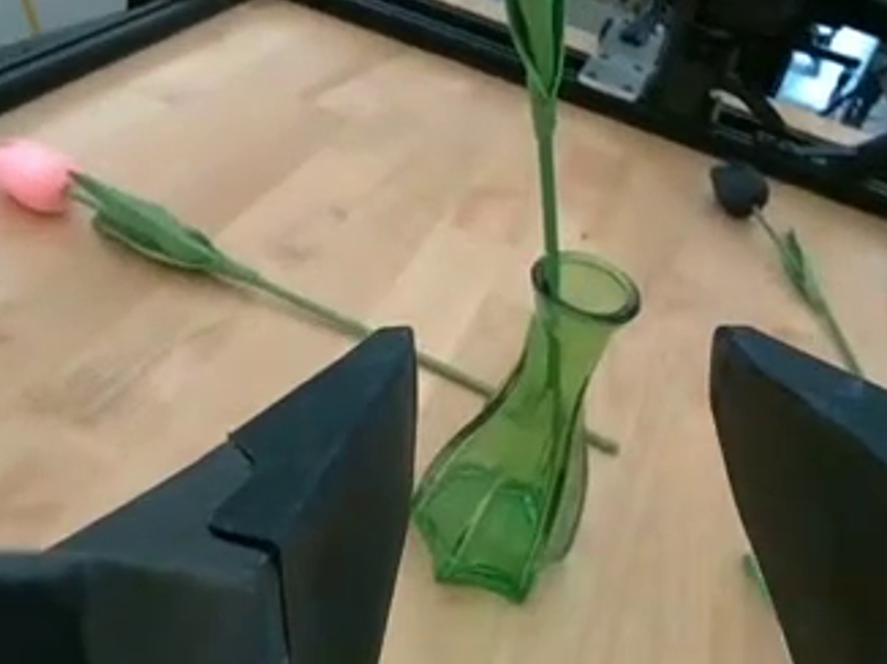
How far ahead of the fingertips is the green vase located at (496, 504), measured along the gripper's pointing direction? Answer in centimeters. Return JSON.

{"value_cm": 17}

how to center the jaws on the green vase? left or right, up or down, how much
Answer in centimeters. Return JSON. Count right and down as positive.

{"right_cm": -1, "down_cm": 15}

